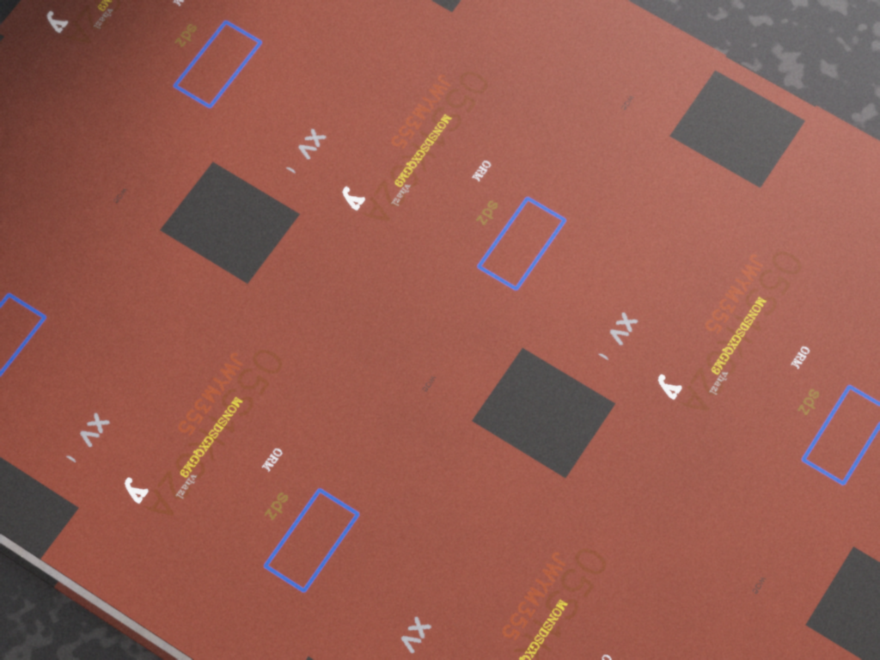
(1) Estimate depth: pixel (845, 337). Report lengths in inches. Number only.
Solution: 18.8
(2) Tell me the distance from the camera to pixel (116, 123). Report lengths in inches. Number only.
Solution: 19.5
(3) What's the distance from my viewpoint to pixel (681, 421)? Report lengths in inches. Number only.
Solution: 18.5
(4) Distance of pixel (458, 133) from the lens? Report lengths in inches. Number only.
Solution: 19.5
